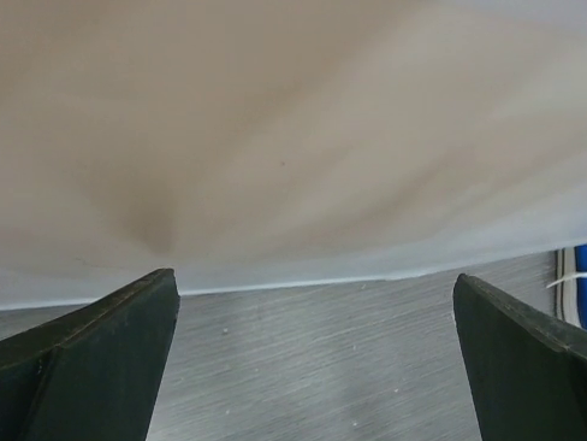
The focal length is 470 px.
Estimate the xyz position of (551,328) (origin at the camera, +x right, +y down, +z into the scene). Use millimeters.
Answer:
(54, 23, 95)

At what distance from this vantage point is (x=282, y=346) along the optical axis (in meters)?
0.339

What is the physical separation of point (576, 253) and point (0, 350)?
499 mm

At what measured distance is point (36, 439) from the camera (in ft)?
0.250

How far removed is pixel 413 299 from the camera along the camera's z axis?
1.291 ft

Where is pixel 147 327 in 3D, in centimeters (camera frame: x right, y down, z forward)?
(-3.8, 2.8, 12.4)

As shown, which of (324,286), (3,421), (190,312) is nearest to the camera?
(3,421)

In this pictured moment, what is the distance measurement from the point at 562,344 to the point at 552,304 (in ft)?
1.434

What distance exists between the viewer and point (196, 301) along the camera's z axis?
32.2 cm

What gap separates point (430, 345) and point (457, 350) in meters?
0.031

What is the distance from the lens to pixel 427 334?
1.285 ft

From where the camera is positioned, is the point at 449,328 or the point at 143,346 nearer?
the point at 143,346

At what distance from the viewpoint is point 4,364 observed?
2.98 inches

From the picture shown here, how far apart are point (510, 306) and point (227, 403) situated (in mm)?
248

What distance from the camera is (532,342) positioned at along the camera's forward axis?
93mm

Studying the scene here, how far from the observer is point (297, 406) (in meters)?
0.333

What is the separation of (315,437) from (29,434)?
292 mm

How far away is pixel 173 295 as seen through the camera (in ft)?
0.488

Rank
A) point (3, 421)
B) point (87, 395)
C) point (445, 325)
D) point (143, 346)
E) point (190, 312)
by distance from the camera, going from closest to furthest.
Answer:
point (3, 421)
point (87, 395)
point (143, 346)
point (190, 312)
point (445, 325)

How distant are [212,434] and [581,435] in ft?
0.894

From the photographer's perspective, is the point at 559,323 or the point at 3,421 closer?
the point at 3,421

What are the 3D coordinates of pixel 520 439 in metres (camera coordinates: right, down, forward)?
(0.049, 0.048, 0.098)

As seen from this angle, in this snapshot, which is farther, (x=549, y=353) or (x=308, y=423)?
(x=308, y=423)
